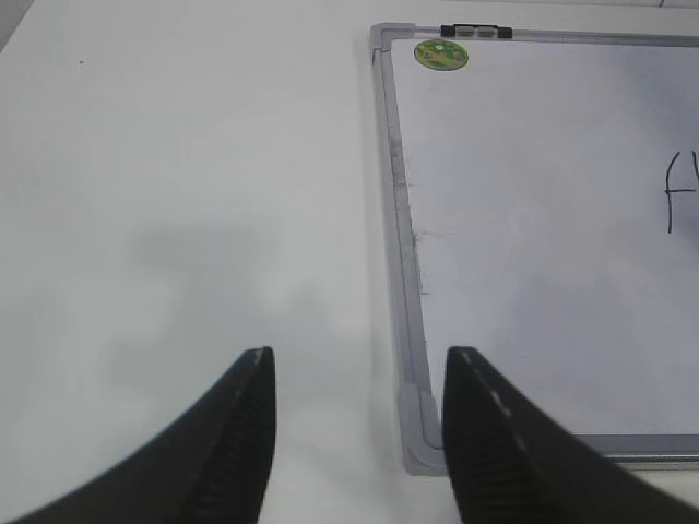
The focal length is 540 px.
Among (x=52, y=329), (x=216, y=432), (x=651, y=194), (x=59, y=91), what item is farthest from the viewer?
(x=59, y=91)

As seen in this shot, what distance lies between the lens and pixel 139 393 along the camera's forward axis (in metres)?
0.318

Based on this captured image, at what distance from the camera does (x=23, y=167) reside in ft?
1.389

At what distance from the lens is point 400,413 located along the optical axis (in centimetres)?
31.7

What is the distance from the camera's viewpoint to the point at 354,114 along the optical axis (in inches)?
19.05

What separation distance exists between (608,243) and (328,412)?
0.799ft

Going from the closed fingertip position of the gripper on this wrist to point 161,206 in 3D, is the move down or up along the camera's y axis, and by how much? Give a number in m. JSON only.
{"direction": "up", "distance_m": 0.060}

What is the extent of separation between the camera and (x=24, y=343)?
333mm

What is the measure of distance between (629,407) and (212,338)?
259 millimetres

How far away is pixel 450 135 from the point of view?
18.46 inches

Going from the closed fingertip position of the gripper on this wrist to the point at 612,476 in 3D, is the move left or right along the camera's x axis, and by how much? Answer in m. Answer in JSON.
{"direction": "right", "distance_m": 0.032}

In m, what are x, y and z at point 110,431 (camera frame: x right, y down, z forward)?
(-0.134, 0.105, 0.304)

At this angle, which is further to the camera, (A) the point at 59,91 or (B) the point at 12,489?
(A) the point at 59,91

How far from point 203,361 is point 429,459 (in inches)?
5.74

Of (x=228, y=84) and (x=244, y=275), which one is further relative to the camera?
(x=228, y=84)

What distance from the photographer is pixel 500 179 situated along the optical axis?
43.9 centimetres

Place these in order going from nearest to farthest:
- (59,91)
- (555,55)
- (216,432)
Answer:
(216,432), (59,91), (555,55)

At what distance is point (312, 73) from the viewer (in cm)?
51.8

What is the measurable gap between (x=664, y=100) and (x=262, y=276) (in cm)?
41.6

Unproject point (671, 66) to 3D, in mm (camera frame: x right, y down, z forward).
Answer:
(326, -181, 550)

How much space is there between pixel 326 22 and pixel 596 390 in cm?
44.2

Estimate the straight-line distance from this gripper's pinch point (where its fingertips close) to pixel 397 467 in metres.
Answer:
0.203

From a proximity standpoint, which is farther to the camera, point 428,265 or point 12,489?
point 428,265

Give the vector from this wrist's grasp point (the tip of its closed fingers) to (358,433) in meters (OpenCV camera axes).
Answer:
(0.003, 0.077, 0.189)

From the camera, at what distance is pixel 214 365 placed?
0.331 metres

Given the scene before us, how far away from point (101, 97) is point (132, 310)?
23.0cm

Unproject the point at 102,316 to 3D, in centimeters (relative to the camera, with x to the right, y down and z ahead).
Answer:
(-15.9, 4.6, 34.8)
